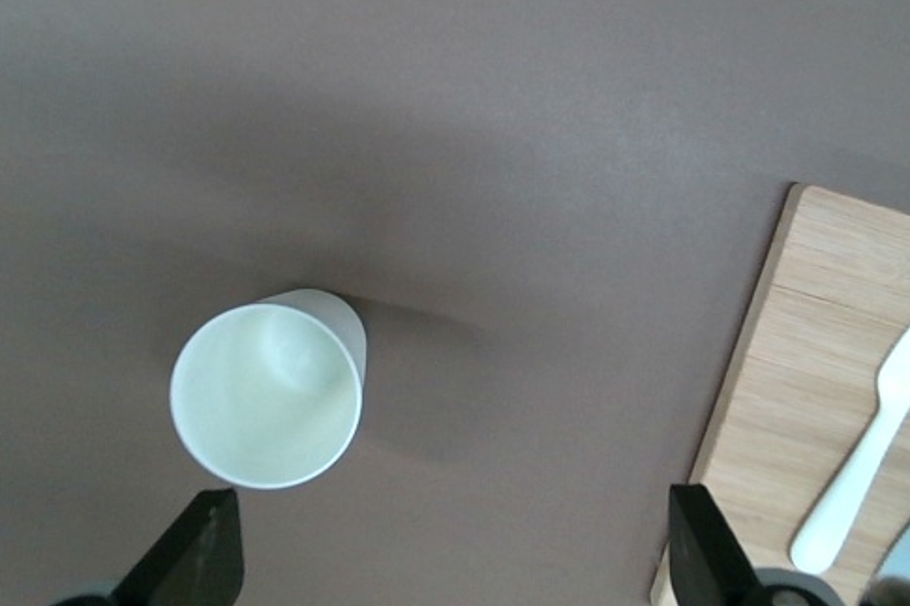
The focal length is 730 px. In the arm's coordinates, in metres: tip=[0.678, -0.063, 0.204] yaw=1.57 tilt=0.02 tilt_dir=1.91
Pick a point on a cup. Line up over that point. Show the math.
Cup: at (269, 378)
Where the gripper would land: (468, 307)
Error right in the image ≈ -0.100 m
Error up in the image ≈ -0.033 m
Image right, in the arm's axes = (cos(yaw), sin(yaw)) = (cos(1.57), sin(1.57)) = (0.001, 1.000)
Image up, in the arm's axes = (-sin(yaw), cos(yaw)) = (-1.000, 0.001)
Move = error right × image right + error up × image up = -0.100 × (0.001, 1.000) + (-0.033) × (-1.000, 0.001) = (0.033, -0.100) m
Goal = tip + move = (0.678, -0.063) + (0.033, -0.100) = (0.711, -0.163) m
Distance to move = √(0.033² + (-0.100)²) = 0.105 m
Lined up to begin with (within 0.02 m)? 0.105 ≥ 0.02, so no
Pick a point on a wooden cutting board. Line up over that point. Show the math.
Wooden cutting board: at (854, 267)
Where the gripper would land: (468, 307)
Error right in the image ≈ 0.189 m
Error up in the image ≈ 0.019 m
Image right, in the arm's axes = (cos(yaw), sin(yaw)) = (cos(1.57), sin(1.57)) = (0.001, 1.000)
Image up, in the arm's axes = (-sin(yaw), cos(yaw)) = (-1.000, 0.001)
Move = error right × image right + error up × image up = 0.189 × (0.001, 1.000) + 0.019 × (-1.000, 0.001) = (-0.019, 0.189) m
Goal = tip + move = (0.678, -0.063) + (-0.019, 0.189) = (0.659, 0.126) m
Distance to move = √((-0.019)² + 0.189²) = 0.190 m
Lined up to begin with (within 0.02 m)? 0.190 ≥ 0.02, so no
